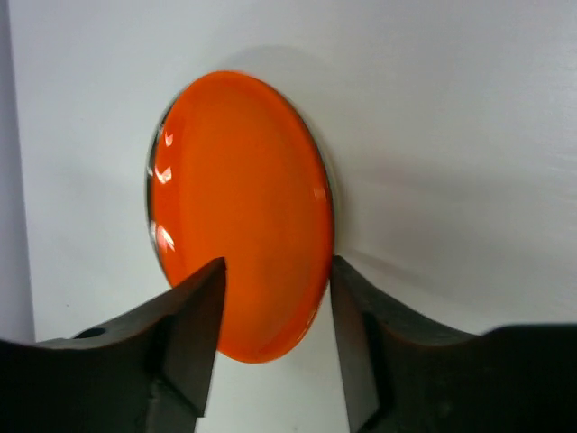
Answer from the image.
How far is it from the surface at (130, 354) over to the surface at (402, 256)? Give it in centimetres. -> 12.7
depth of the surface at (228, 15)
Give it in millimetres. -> 204
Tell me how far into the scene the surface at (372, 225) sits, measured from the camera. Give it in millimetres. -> 168
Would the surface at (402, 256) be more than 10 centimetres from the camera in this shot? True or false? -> true
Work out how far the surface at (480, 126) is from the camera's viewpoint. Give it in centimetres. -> 13.6
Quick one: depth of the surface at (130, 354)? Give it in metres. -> 0.061
